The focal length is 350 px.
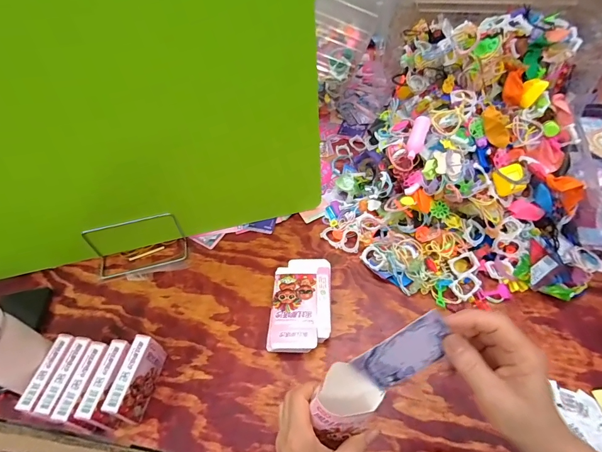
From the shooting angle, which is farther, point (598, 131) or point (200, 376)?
point (598, 131)

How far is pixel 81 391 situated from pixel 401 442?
39.0cm

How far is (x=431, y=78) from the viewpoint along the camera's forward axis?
0.63m

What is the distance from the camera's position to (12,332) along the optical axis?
0.42 m

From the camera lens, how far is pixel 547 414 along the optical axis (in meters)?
0.28

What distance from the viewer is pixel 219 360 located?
504 millimetres

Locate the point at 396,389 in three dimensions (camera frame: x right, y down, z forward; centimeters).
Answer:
(12.5, 21.4, 46.1)

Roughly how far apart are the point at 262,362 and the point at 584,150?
60.5 centimetres

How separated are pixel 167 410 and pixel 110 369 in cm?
9.3

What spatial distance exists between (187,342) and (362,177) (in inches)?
16.58

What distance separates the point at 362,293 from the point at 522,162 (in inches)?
13.05

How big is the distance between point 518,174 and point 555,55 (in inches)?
9.09

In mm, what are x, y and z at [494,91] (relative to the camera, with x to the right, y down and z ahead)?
(341, -237, 622)

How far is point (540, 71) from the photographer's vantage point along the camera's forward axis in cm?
60.9

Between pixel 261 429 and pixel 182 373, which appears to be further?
pixel 182 373

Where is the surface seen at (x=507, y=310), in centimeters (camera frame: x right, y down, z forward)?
(30.7, 12.4, 52.2)

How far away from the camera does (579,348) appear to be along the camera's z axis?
47.9 cm

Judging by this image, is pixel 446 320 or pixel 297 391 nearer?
pixel 446 320

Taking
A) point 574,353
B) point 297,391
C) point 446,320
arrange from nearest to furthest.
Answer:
point 446,320 < point 297,391 < point 574,353

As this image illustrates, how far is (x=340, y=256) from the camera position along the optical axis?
0.61 meters

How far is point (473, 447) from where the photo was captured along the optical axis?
416 millimetres

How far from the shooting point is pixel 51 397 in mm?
424

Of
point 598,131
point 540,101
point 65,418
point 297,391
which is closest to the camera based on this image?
point 297,391
